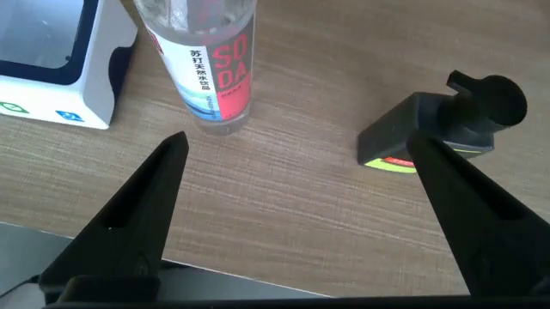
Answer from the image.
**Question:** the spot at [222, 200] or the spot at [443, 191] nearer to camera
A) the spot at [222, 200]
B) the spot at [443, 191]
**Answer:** B

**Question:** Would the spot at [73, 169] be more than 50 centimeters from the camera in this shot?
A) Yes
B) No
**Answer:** B

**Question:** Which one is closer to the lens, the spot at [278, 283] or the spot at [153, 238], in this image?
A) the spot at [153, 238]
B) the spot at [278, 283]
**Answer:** A

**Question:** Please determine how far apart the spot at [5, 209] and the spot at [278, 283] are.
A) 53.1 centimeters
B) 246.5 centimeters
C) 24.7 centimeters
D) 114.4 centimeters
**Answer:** C

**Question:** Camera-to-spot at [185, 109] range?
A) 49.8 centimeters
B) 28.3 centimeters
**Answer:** B

